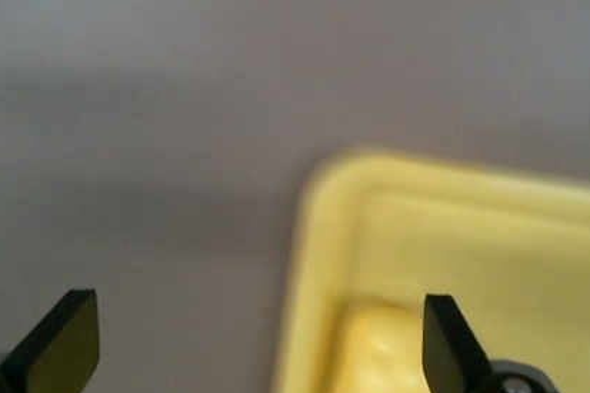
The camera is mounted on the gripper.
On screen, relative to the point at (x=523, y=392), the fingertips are higher.
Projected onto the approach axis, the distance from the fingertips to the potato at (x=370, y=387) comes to 11.0 cm.
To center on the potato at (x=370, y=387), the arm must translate right.
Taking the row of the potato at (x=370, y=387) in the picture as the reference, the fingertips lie above it.
